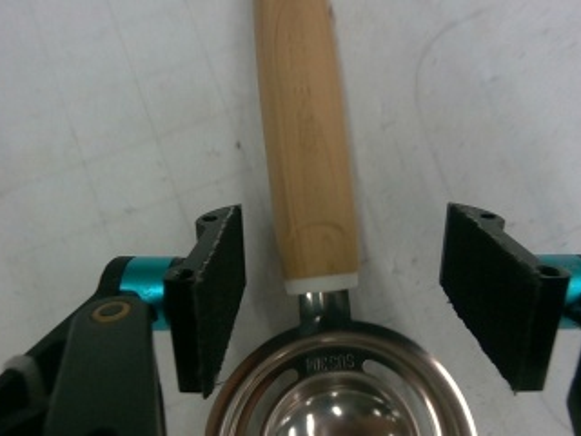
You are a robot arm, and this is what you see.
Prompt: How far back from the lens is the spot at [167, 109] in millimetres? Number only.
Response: 127

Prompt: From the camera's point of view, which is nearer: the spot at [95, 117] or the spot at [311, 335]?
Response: spot at [311, 335]

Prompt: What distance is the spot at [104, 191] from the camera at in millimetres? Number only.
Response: 125

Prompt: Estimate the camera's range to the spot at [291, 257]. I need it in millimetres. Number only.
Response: 104

